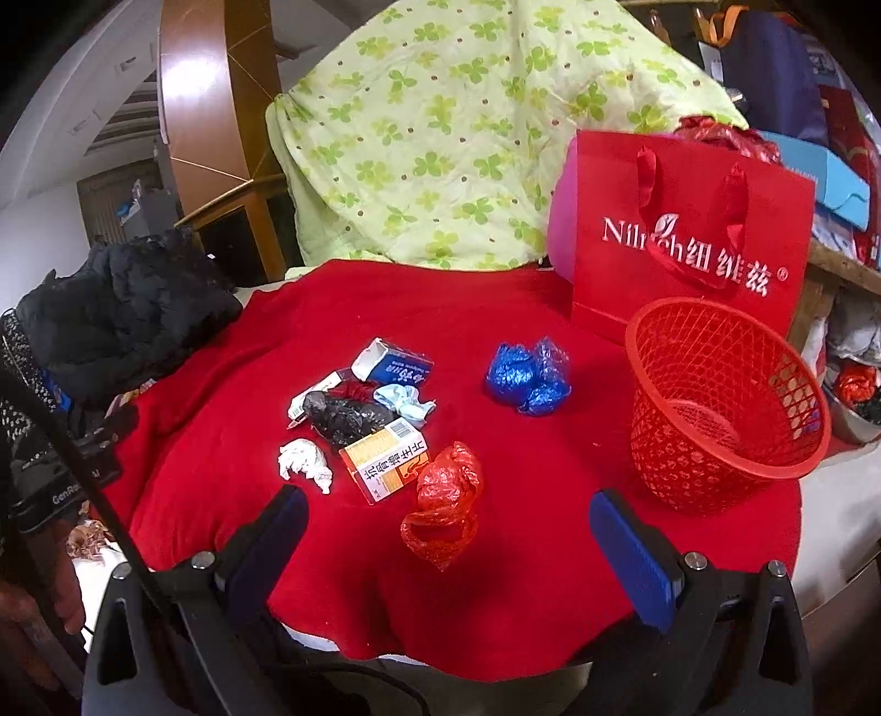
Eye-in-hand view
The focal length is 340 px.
Which way the basket at (729, 411) moves to reach the small box at (384, 461), left or right in the image: left.
To be horizontally centred in the photo, the white tissue at (301, 456) would need to move right.
